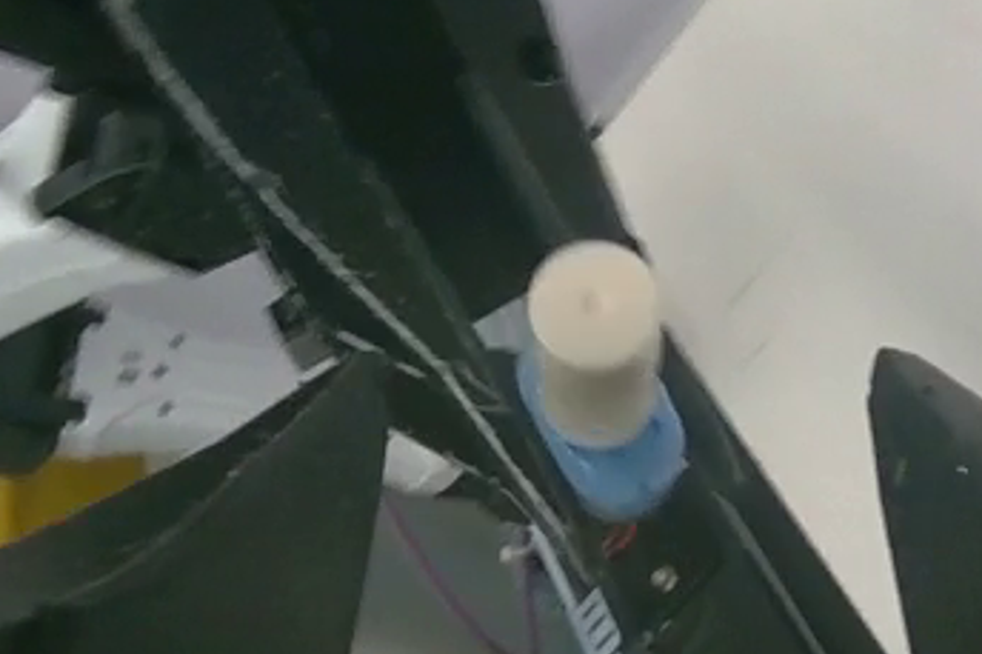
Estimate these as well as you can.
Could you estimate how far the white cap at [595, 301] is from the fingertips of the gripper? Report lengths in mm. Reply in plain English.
The gap from the gripper tips to the white cap at [595, 301] is around 29 mm.

